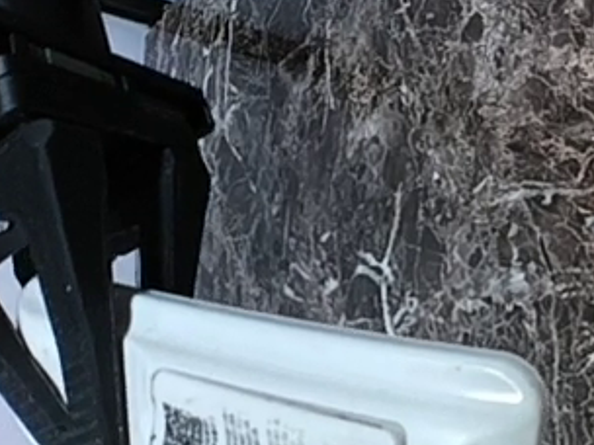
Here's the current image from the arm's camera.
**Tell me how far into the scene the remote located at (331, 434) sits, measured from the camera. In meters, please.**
0.115 metres

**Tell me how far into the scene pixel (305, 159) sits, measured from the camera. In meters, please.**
0.442 metres

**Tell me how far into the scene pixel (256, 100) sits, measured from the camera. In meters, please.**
0.511 metres

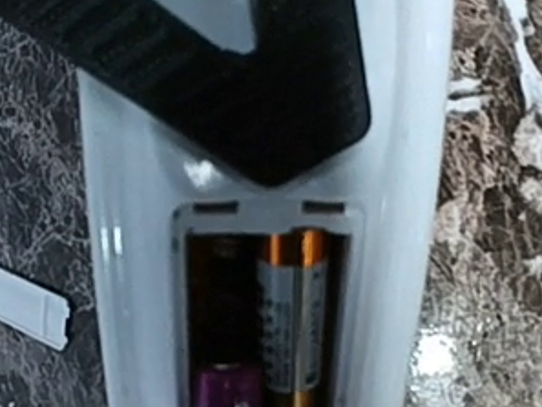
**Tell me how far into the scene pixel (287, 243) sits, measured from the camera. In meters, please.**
0.080 metres

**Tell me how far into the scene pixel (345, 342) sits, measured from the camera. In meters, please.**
0.087 metres

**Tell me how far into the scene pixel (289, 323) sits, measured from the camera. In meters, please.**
0.085 metres

